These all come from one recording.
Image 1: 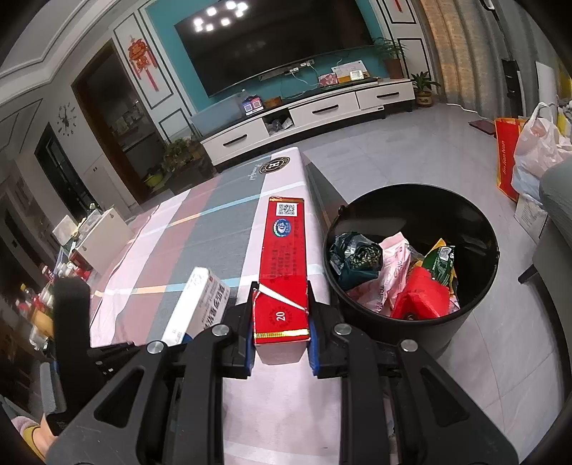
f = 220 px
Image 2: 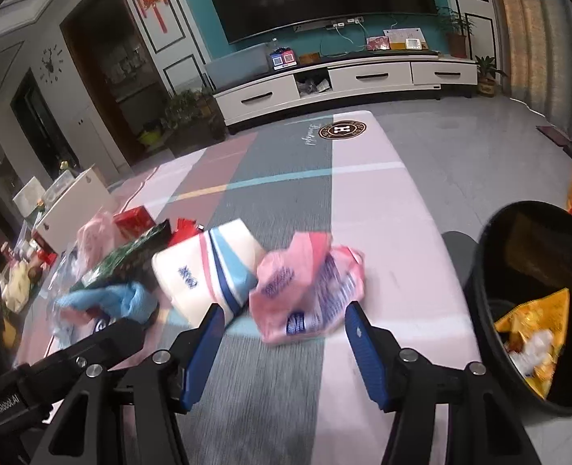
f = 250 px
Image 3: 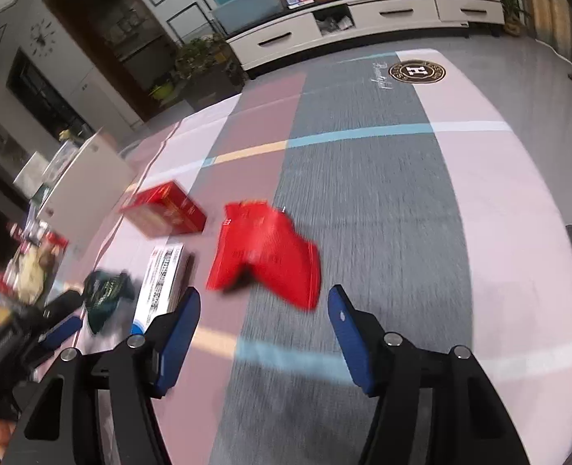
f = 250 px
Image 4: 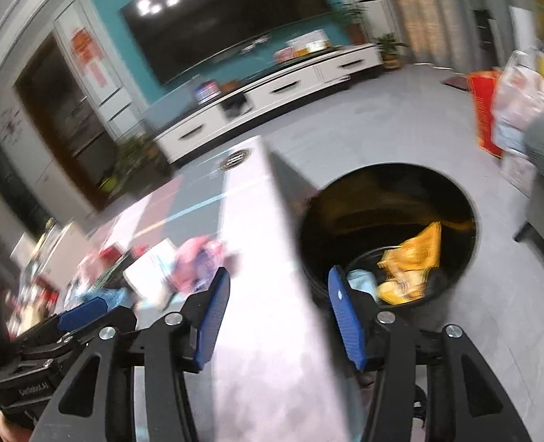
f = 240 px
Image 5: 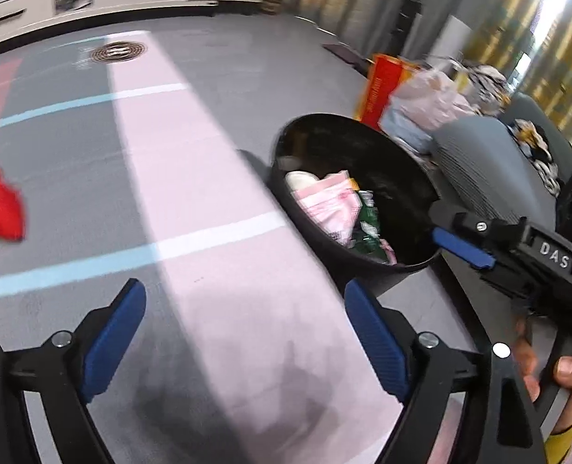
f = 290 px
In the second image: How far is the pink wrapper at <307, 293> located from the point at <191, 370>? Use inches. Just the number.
3.4
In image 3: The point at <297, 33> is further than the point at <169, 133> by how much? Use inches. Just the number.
30.8
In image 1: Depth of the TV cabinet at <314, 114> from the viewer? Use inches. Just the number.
65.5
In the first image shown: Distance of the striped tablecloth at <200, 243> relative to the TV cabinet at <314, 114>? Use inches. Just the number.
66.2
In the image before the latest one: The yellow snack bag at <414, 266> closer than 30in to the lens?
Yep
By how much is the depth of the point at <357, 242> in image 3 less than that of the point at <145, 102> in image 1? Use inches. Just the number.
59.9
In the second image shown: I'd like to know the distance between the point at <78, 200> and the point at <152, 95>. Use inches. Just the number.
139.7
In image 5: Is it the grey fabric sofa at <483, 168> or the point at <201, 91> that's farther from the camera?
point at <201, 91>
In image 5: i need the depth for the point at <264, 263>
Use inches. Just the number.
8.3
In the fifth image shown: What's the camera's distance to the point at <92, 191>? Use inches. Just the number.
7.4
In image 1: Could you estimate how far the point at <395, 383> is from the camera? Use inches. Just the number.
2.2
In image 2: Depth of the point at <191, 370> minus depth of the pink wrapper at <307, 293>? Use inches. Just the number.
-2.9
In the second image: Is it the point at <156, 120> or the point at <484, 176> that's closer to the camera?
point at <484, 176>
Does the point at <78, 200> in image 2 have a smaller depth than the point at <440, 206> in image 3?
Nope
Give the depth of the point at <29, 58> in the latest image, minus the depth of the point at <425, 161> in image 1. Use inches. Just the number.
-30.0
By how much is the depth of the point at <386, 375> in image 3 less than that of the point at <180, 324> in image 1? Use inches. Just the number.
4.8
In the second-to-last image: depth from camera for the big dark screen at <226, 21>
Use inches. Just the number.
56.5
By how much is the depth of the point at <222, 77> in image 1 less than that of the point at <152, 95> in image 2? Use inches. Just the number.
50.6
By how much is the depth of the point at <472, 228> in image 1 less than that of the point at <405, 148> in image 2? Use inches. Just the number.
33.2
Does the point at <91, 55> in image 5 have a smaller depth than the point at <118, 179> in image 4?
Yep
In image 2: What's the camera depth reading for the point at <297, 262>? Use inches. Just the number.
5.6
